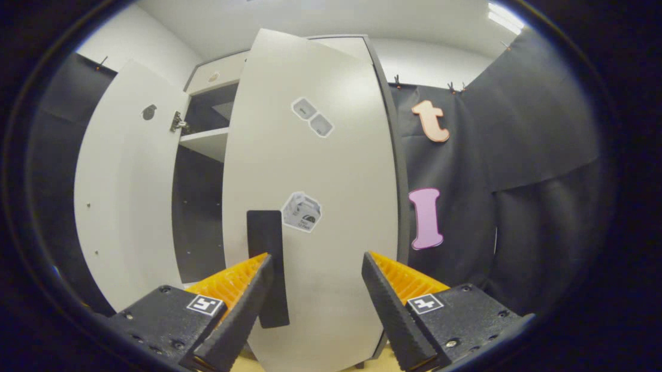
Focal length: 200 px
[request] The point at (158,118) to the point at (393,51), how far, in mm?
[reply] 1603 millimeters
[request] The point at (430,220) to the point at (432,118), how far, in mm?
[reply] 607 millimeters
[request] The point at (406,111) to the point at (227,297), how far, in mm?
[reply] 1118 millimeters
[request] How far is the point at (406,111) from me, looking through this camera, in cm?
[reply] 93.3 centimeters
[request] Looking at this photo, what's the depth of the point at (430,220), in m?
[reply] 0.793 meters
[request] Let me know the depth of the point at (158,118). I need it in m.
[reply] 0.274 meters
